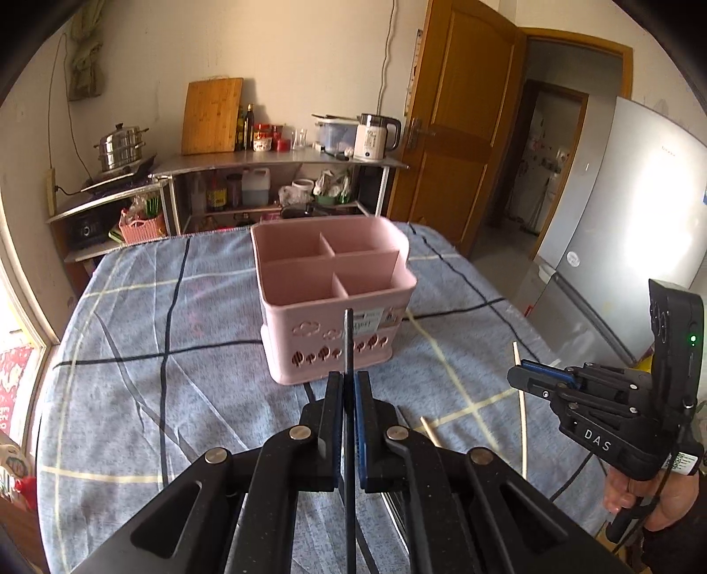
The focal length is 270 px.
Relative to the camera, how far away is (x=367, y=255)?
0.271 metres

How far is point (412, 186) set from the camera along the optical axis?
142.1cm

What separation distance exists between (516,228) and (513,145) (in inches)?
46.70

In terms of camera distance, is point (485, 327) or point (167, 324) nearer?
point (167, 324)

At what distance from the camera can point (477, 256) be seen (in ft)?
7.296

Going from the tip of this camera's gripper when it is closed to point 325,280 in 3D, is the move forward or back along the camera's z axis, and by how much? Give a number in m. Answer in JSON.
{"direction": "forward", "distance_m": 0.135}

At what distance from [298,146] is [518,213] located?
10.266 ft

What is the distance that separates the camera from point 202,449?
0.206 metres

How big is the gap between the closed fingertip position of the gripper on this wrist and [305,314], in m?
0.108

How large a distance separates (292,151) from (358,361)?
1320mm

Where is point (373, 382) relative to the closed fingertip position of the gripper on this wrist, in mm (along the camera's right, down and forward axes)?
(26, 48, 167)

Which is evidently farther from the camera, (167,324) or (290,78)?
(290,78)

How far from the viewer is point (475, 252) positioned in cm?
226.2

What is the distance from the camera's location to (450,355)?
0.336m

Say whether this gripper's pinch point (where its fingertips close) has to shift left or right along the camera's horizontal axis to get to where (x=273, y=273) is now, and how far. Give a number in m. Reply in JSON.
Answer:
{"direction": "left", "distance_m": 0.069}

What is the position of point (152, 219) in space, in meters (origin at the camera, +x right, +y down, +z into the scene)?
(-0.885, -0.401, 0.929)

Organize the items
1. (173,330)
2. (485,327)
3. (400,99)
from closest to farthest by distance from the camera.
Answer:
(173,330) → (485,327) → (400,99)

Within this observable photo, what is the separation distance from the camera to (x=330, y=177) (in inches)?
56.59

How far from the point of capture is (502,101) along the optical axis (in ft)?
3.717

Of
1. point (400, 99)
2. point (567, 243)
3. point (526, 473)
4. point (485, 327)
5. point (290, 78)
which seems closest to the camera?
point (526, 473)

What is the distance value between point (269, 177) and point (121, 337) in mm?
1306

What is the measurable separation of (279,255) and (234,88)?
141.0 cm

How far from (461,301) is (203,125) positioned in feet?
4.920

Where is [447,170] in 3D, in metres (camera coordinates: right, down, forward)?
(0.588, -0.836, 1.411)

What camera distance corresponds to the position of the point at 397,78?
1.229 meters

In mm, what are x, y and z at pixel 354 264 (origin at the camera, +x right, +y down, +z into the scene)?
(4, -45, 270)
